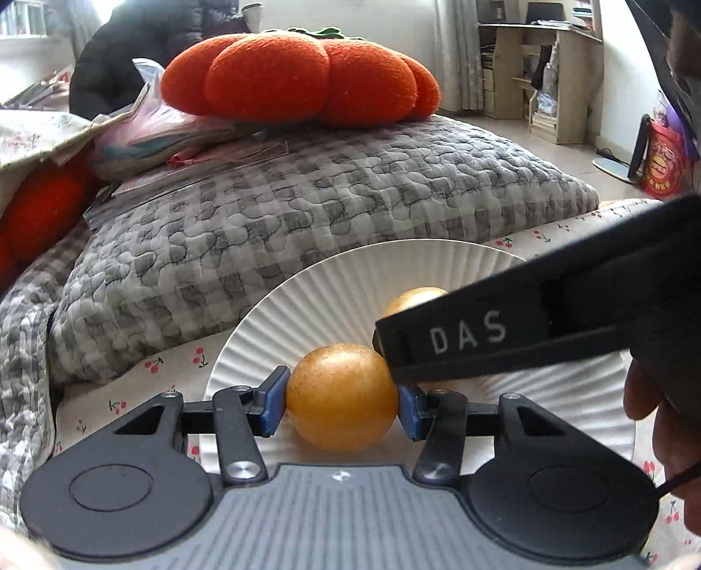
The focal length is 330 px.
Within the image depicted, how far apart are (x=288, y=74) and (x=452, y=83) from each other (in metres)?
2.02

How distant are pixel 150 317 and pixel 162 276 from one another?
1.27 inches

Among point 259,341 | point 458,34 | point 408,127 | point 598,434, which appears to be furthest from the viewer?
point 458,34

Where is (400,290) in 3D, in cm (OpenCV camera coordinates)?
(3.8, -0.7, 20.2)

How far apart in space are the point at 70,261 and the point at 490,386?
43.8 centimetres

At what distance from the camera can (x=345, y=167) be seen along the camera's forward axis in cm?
26.4

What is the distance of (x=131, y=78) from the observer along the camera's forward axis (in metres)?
0.65

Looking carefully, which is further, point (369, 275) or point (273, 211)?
point (273, 211)

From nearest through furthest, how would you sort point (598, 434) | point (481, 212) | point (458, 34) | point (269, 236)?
point (598, 434) → point (269, 236) → point (481, 212) → point (458, 34)

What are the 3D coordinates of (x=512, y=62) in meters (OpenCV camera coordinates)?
(1.155, -1.580, 1.509)

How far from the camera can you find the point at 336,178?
0.26m

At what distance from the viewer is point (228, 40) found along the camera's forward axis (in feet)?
0.88

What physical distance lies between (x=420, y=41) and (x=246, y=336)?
2332 millimetres

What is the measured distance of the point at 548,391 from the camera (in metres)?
0.14

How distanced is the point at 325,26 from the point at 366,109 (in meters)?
1.90

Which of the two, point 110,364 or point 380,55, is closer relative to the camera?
point 110,364

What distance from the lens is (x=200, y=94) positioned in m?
0.28

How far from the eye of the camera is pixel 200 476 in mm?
55

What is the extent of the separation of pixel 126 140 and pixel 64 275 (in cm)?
20.5

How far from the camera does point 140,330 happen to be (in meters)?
0.22

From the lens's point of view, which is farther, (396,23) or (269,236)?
(396,23)

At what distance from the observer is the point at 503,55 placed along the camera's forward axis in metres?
1.48

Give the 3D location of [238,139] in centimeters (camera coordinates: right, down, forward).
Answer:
(-12.9, -20.8, 37.1)
